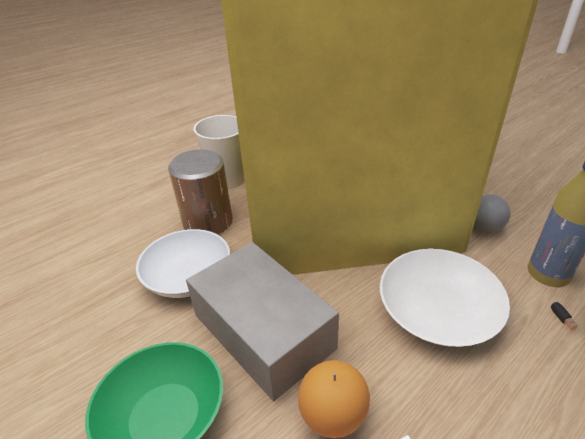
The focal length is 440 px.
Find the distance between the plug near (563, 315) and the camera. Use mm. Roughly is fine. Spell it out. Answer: five hundred two millimetres
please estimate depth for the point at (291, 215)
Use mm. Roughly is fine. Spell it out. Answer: five hundred twenty-seven millimetres
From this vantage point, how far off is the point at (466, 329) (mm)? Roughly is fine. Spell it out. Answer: five hundred two millimetres
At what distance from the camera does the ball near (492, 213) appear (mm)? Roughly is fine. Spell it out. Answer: six hundred three millimetres
